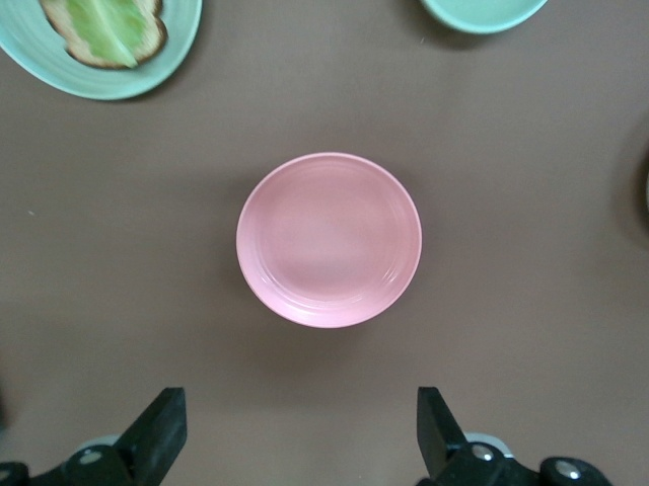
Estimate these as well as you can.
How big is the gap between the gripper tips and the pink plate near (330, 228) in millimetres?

~287 millimetres

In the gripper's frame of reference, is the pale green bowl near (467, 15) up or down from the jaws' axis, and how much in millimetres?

257 millimetres up

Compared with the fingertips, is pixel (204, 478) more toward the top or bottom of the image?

bottom

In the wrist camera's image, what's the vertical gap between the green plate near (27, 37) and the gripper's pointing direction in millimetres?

236 millimetres up

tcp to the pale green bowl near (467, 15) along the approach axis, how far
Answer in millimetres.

~216 millimetres

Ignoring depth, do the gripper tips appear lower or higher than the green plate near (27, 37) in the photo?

lower

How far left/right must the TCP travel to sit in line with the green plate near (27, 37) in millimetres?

265 millimetres left

